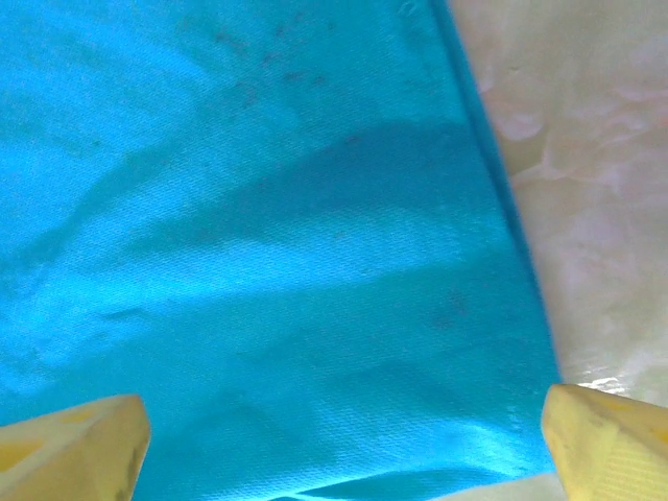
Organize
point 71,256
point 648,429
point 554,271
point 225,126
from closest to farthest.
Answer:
point 648,429, point 554,271, point 225,126, point 71,256

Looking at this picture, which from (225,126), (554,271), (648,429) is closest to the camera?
(648,429)

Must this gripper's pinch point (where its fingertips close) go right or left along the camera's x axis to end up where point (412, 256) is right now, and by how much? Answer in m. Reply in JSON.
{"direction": "right", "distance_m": 0.026}

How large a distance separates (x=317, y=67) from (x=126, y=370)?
0.509ft

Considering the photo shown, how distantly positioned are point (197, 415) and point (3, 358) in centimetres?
10.9

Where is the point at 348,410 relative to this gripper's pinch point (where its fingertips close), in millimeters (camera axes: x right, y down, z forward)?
(2, 24, 61)

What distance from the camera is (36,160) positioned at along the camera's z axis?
18.3 cm

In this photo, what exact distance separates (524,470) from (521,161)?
0.353ft

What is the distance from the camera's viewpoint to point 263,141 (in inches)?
6.15

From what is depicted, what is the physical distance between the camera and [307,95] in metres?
0.150

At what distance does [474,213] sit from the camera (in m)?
0.141

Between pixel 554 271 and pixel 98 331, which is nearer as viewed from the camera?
pixel 554 271

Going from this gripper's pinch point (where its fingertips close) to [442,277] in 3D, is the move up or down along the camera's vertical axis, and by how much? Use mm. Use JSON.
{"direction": "up", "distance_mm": 27}

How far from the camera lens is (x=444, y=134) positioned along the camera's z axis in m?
0.140

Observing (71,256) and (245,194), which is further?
(71,256)

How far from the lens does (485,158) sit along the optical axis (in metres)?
0.138

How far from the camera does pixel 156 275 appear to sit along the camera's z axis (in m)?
0.168

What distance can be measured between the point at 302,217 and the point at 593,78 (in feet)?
0.353

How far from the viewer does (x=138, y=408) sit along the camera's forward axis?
9.1 cm

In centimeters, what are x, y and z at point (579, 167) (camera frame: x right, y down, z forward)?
(8.0, -2.8, 13.3)

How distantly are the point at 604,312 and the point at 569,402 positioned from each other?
2.71 inches

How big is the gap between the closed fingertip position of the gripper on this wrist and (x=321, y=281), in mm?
68

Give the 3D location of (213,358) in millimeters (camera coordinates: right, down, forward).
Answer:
(-53, 46, 173)

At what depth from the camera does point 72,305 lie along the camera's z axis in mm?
186

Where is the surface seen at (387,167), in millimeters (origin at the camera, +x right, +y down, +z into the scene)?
(18, -30, 145)

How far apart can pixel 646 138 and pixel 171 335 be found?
0.630 ft

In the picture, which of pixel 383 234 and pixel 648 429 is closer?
pixel 648 429
